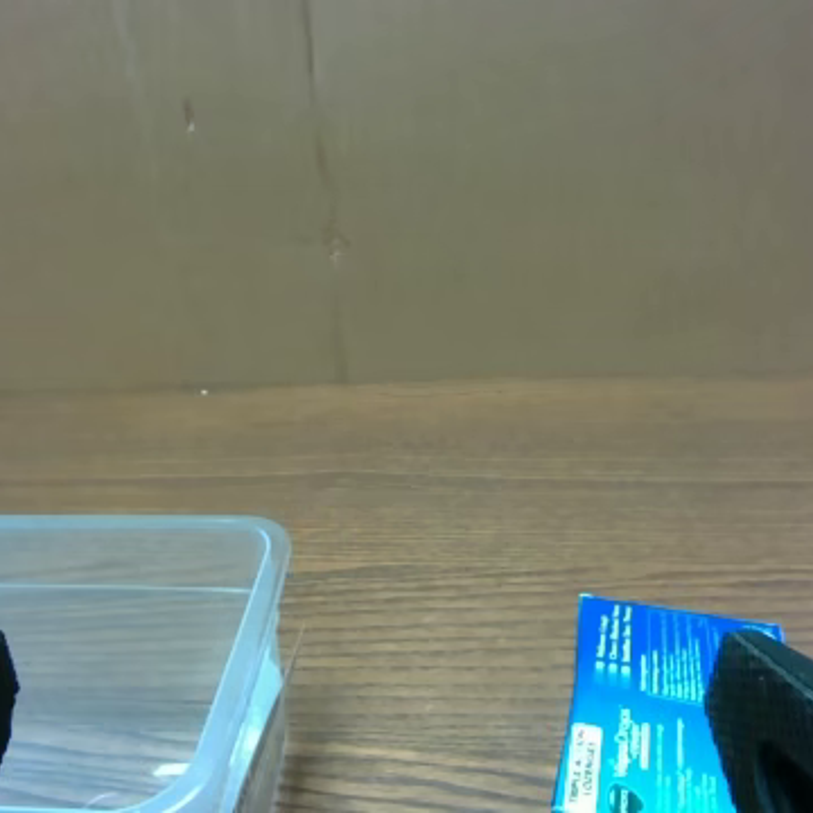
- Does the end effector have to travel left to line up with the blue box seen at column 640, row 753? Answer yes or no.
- No.
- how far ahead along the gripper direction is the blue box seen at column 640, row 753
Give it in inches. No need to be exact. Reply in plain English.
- For the fingertips to be even with the blue box seen at column 640, row 753, the arm must advance 4 in.
